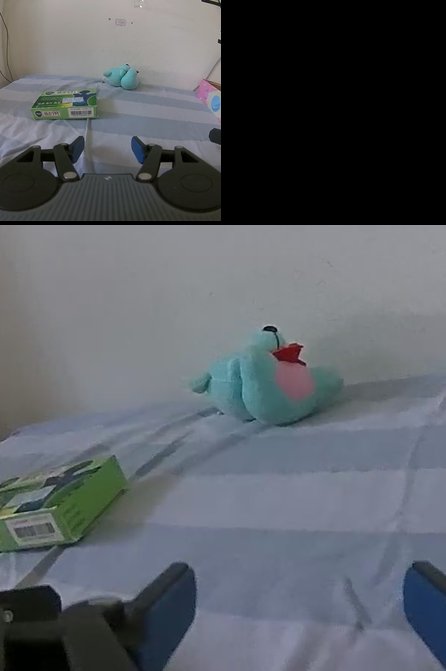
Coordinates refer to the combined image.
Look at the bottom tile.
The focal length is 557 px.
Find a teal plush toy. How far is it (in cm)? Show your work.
Pixel: (268, 382)
Edges: (230, 355), (309, 417)
Size in pixels = √((309 - 230)² + (417 - 355)²) = 100 px
Physical size ≈ 7.7 cm
Distance = focal length × physical size / size in pixels = 557 × 7.7 / 100 = 42.9 cm
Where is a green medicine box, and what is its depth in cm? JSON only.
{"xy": [38, 508], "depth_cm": 31.5}
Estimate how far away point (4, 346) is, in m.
0.669
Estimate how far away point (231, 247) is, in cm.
48.7
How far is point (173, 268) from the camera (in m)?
0.519
